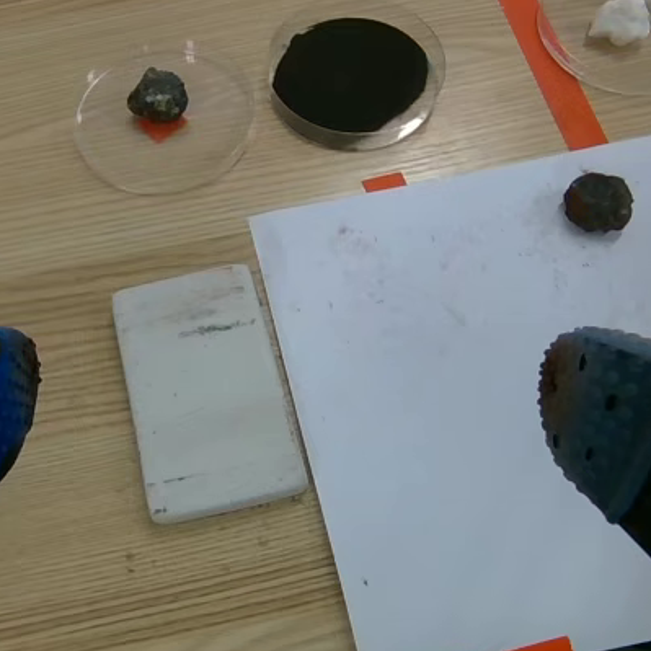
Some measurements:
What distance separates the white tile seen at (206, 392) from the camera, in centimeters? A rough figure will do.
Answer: 26 centimeters.
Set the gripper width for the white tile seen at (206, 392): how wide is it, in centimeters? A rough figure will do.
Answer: 6 centimeters.
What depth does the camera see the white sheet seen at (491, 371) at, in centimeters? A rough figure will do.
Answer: 27 centimeters.
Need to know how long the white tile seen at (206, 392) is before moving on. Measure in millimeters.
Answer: 101 millimeters.
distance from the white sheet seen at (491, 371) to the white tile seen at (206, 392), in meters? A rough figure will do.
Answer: 0.12 meters.
